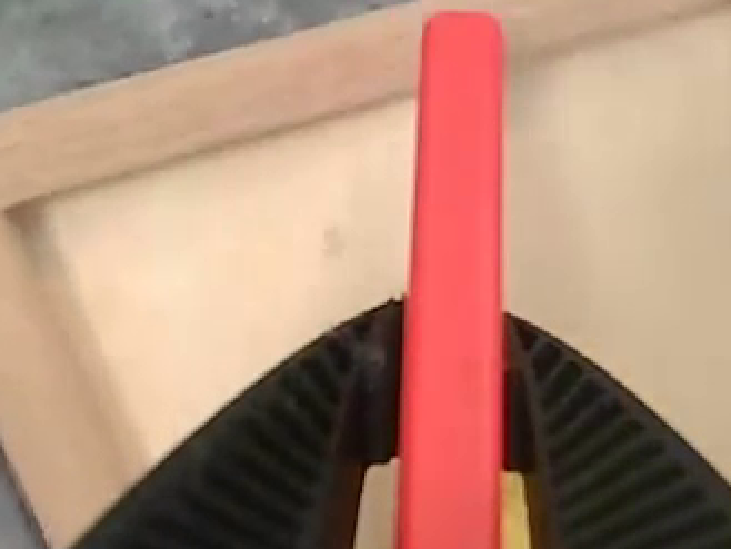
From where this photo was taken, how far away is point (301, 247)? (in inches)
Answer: 5.4 in, roughly.
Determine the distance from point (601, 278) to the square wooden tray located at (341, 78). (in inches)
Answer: approx 2.0 in
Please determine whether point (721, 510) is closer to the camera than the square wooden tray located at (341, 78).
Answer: yes
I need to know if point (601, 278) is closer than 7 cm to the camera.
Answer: no
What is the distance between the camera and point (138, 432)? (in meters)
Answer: Looks like 0.139 m.
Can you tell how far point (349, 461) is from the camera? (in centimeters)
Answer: 10.6 cm from the camera.
